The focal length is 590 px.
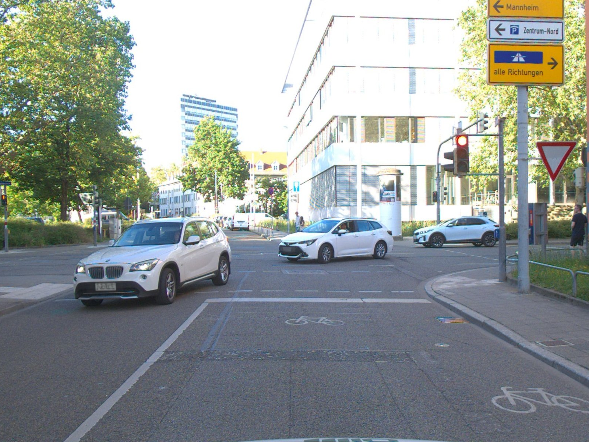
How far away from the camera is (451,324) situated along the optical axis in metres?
9.04

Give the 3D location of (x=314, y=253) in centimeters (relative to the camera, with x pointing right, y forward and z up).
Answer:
(64, 1927, -99)

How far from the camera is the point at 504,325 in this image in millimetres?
8388

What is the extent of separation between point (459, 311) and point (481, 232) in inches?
771

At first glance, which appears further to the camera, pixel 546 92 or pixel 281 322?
pixel 546 92

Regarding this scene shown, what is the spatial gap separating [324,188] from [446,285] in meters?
40.0

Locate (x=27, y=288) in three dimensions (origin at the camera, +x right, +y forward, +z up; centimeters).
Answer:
(-633, 1438, -151)

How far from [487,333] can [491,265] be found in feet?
34.6

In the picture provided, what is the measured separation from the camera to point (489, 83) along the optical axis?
1071 cm

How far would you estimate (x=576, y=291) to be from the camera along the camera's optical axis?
9896 millimetres

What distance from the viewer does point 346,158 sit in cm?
4694

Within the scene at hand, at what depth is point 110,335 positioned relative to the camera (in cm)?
834

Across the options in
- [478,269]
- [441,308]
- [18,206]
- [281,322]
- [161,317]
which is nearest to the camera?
[281,322]

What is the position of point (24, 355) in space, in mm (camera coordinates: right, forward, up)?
(-3244, 7297, -1542)

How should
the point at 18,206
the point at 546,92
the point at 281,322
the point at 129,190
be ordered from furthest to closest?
the point at 18,206, the point at 129,190, the point at 546,92, the point at 281,322

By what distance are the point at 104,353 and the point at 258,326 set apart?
2194 mm

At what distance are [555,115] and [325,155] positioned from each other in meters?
20.2

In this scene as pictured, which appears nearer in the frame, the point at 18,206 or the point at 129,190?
the point at 129,190

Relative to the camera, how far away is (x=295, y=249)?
19.6 meters

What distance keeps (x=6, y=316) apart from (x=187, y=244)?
342cm

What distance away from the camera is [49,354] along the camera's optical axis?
290 inches

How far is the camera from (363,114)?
4704 cm

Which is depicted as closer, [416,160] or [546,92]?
[546,92]
